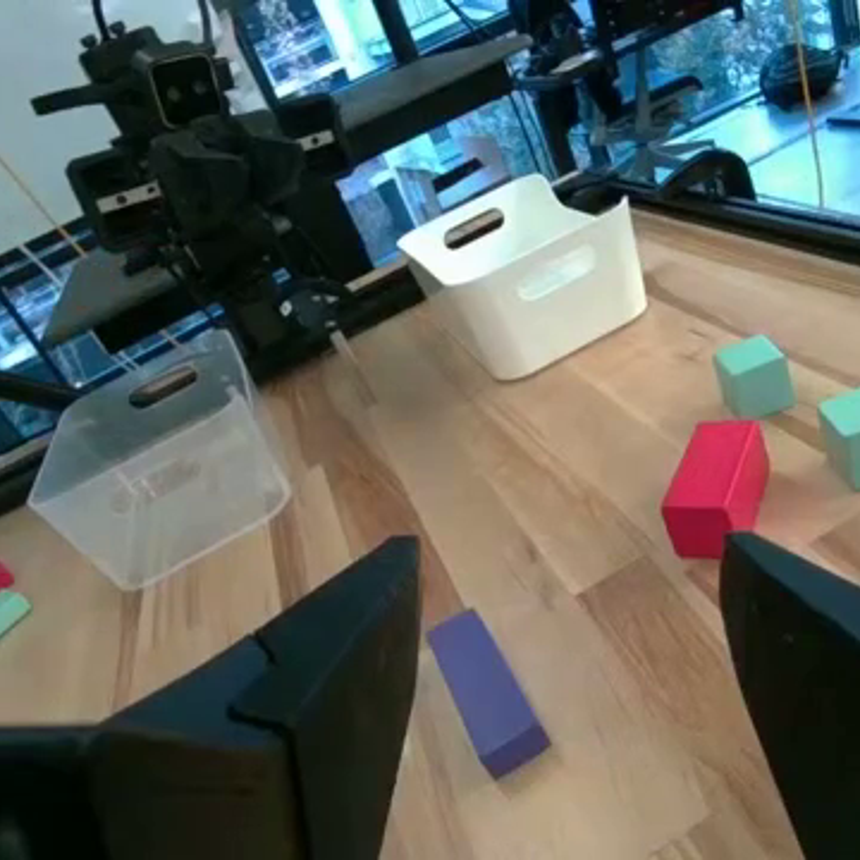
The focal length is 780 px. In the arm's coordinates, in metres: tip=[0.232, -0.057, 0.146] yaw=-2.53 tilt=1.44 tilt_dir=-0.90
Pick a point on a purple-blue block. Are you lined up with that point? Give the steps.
Purple-blue block: at (500, 720)
Where the gripper would land if it went straight down: below the image
Gap right in the image ≈ -0.070 m
Gap up in the image ≈ 0.110 m
Image right, in the arm's axes = (cos(yaw), sin(yaw)) = (cos(-2.53), sin(-2.53)) = (-0.819, -0.574)
Image up, in the arm's axes = (-sin(yaw), cos(yaw)) = (0.574, -0.819)
Move = gap right · image right + gap up · image up = -0.070 · (-0.819, -0.574) + 0.110 · (0.574, -0.819) = (0.120, -0.050) m
Target = tip + move = (0.232, -0.057) + (0.120, -0.050) = (0.352, -0.107) m
Distance to move = √(0.120² + (-0.050)²) = 0.130 m
Lined up (within 0.02 m)? 0.130 ≥ 0.02, so no
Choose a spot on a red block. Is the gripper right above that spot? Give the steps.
Red block: at (713, 500)
Where the gripper would land if it went straight down: below the image
Gap right in the image ≈ 0.029 m
Gap up in the image ≈ 0.179 m
Image right, in the arm's axes = (cos(yaw), sin(yaw)) = (cos(-2.53), sin(-2.53)) = (-0.819, -0.574)
Image up, in the arm's axes = (-sin(yaw), cos(yaw)) = (0.574, -0.819)
Move = gap right · image right + gap up · image up = 0.029 · (-0.819, -0.574) + 0.179 · (0.574, -0.819) = (0.079, -0.163) m
Target = tip + move = (0.232, -0.057) + (0.079, -0.163) = (0.311, -0.220) m
Distance to move = √(0.079² + (-0.163)²) = 0.181 m
Lined up (within 0.02 m)? 0.181 ≥ 0.02, so no
